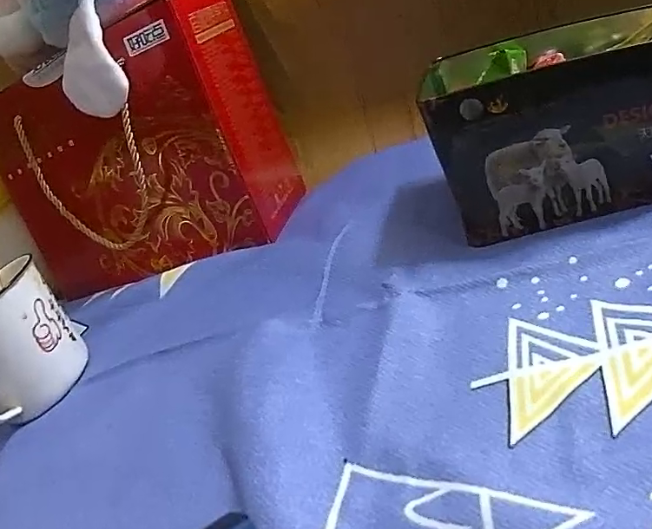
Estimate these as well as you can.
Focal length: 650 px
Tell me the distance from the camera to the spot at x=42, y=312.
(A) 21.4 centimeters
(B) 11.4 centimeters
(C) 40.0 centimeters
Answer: C
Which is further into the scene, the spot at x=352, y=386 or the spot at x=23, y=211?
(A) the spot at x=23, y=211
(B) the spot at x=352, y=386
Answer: A
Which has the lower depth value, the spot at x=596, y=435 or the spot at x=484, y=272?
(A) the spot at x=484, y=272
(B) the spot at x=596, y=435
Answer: B
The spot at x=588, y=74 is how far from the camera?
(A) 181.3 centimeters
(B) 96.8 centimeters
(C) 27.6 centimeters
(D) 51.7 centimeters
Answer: C
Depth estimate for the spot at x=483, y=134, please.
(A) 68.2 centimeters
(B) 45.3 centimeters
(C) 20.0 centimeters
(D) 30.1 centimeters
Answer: D
